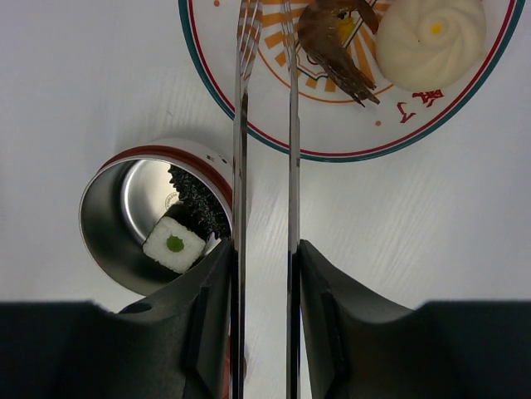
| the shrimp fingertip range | 14.2 cm |
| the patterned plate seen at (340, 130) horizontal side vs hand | right |
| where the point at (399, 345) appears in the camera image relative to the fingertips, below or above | below |
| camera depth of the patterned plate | 22.6 cm |
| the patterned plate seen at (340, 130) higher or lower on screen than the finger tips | higher |
